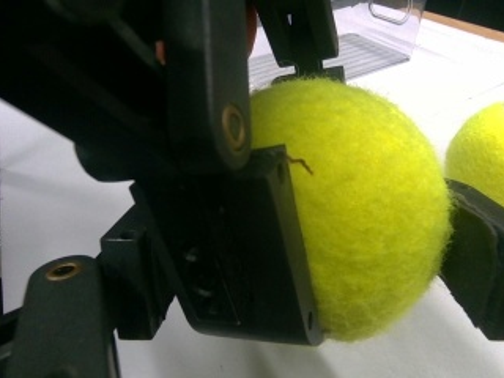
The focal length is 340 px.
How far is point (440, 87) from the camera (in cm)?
30.2
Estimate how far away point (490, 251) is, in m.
0.07
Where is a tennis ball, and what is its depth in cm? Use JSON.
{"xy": [372, 199], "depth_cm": 6.0}
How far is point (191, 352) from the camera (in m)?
0.13
